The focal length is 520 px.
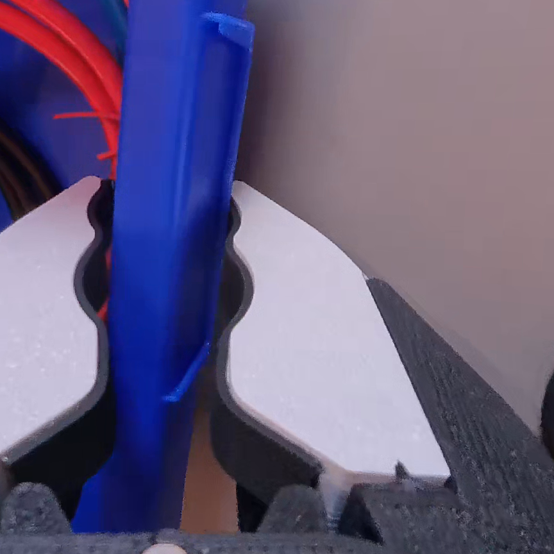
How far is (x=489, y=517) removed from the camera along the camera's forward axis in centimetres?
6.9

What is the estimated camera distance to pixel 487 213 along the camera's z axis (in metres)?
0.135

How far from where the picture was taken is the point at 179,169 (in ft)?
0.305

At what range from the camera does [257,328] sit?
0.282ft

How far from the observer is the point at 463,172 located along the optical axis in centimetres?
13.3

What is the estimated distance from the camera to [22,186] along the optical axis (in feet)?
0.475

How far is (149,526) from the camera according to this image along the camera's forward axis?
0.125 metres

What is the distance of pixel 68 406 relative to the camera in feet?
0.223
